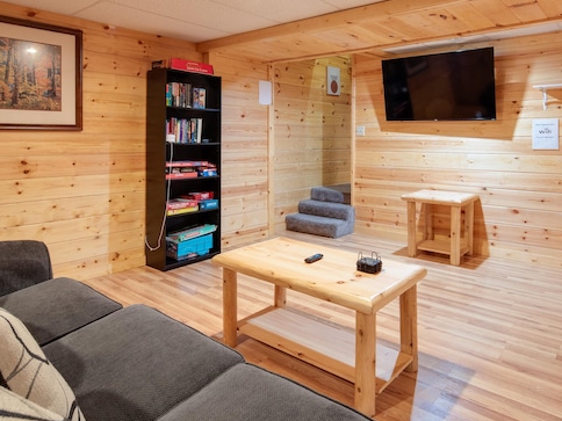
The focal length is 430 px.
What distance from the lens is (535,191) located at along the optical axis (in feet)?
13.1

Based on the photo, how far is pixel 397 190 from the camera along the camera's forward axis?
508 cm

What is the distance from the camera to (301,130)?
594cm

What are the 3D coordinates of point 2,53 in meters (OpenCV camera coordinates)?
(-2.01, -1.14, 3.30)

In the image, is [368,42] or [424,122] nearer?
[368,42]

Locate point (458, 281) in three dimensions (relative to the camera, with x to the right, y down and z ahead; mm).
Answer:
(1553, 621, 3633)

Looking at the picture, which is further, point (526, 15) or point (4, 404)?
point (526, 15)

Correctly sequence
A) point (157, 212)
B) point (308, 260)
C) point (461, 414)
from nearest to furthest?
point (461, 414), point (308, 260), point (157, 212)

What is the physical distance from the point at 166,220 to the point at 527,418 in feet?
11.1

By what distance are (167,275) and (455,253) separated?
2750mm

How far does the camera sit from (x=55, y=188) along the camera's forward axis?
3.67 m

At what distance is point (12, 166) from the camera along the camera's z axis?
3.44 m

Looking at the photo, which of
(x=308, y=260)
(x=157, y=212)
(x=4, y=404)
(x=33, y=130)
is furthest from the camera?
(x=157, y=212)

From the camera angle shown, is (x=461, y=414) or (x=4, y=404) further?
(x=461, y=414)

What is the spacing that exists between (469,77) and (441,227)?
1.64 meters

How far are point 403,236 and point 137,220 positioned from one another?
9.75 ft

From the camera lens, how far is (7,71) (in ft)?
10.9

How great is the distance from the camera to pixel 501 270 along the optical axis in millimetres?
3891

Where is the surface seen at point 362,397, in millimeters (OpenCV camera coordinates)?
(363, 824, 1862)

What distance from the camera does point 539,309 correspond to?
298cm

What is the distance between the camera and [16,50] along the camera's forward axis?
3.36m

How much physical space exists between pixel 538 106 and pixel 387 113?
1.61 meters

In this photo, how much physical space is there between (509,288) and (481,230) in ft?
3.55
